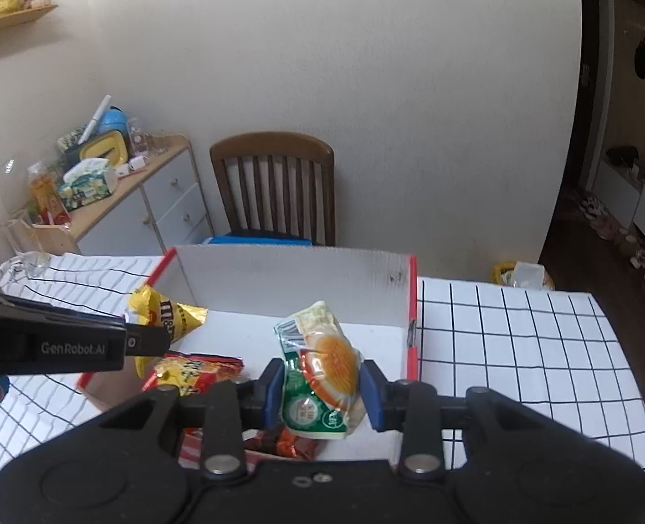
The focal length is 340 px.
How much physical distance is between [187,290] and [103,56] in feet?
3.65

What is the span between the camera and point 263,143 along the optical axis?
1.00 meters

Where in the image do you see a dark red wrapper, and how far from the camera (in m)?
(286,444), 0.231 m

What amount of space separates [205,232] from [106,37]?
871 millimetres

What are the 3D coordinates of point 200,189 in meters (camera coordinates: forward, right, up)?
(1.161, -0.443, 0.267)

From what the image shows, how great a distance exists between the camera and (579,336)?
342mm

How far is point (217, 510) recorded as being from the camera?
42 mm

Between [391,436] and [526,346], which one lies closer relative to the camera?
[391,436]

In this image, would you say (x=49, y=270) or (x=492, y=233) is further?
(x=492, y=233)

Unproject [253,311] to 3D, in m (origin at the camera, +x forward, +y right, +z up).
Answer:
(0.419, -0.087, -0.062)

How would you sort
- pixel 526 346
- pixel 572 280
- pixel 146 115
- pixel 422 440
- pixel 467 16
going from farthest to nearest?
1. pixel 572 280
2. pixel 146 115
3. pixel 467 16
4. pixel 526 346
5. pixel 422 440

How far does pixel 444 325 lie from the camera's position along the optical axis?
0.39 meters

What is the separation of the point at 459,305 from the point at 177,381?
34.3cm

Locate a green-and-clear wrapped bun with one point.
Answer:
[327,368]

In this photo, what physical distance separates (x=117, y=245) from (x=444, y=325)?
0.78 meters

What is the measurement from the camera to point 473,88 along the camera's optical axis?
0.82 metres

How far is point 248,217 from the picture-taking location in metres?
1.21

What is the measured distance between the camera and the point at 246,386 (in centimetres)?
9.6

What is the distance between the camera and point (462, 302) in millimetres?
414
